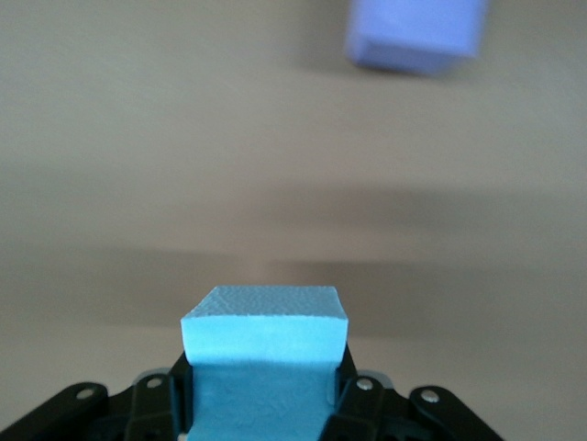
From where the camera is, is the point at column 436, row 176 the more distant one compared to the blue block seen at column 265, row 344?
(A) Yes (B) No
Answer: A
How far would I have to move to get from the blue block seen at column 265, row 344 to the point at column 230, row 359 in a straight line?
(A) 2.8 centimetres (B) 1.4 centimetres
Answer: B
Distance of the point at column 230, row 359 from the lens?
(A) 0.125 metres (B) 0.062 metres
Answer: A
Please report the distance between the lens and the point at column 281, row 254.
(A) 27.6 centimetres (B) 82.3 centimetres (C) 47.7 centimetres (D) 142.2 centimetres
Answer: A
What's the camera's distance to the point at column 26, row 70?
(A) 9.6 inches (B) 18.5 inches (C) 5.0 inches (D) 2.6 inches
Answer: A
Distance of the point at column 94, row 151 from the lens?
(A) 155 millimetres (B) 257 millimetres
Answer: B
